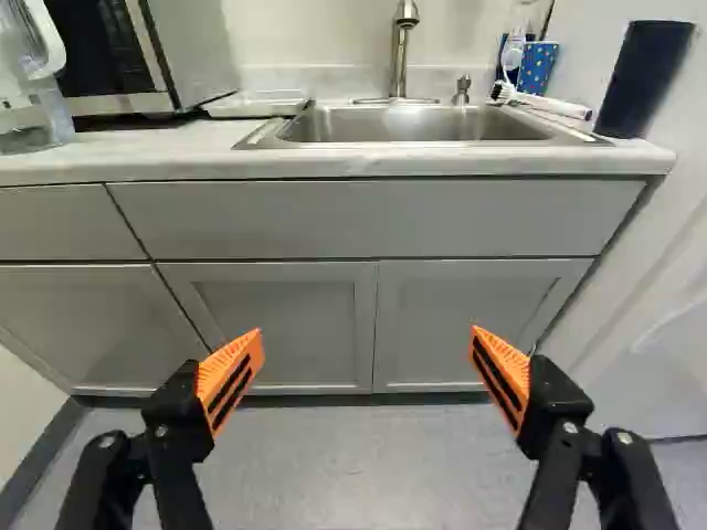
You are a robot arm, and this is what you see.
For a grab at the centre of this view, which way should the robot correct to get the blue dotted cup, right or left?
right

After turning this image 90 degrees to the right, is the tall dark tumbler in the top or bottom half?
bottom

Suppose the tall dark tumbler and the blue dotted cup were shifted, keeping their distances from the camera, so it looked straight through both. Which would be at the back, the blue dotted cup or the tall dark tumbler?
the blue dotted cup

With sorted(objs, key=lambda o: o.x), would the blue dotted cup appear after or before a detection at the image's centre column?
after

